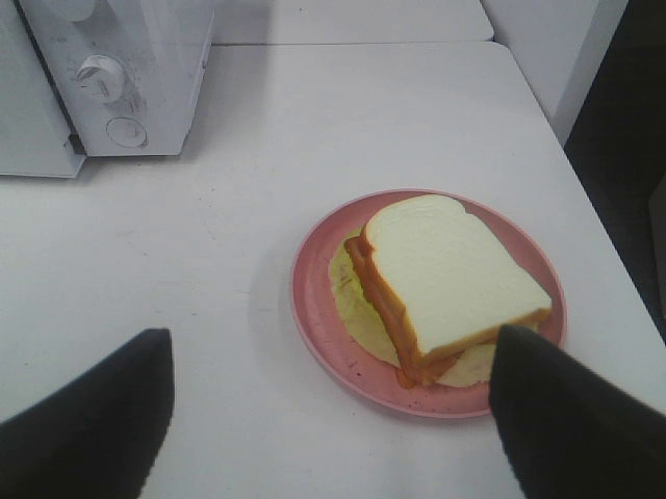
> Depth estimate for the sandwich near <447, 282>, please.
A) 64.1 centimeters B) 37.5 centimeters
B) 37.5 centimeters
> What's the depth to the point at <529, 315>?
A) 11.4 centimeters B) 20.4 centimeters C) 6.4 centimeters D) 36.5 centimeters
D) 36.5 centimeters
> Estimate how far from the lens the plate near <313, 301> is.
A) 21.8 centimeters B) 149.3 centimeters C) 41.4 centimeters D) 78.6 centimeters
C) 41.4 centimeters
> Distance of the point at <21, 384> from the lens?
A) 25.8 centimeters B) 37.8 centimeters
B) 37.8 centimeters
> distance camera the point at <492, 352>
A) 17.4 centimeters B) 37.1 centimeters C) 79.3 centimeters
B) 37.1 centimeters
> How far from the camera would you say the point at <24, 284> is?
A) 62.3 centimeters B) 43.7 centimeters C) 30.7 centimeters D) 88.8 centimeters
B) 43.7 centimeters
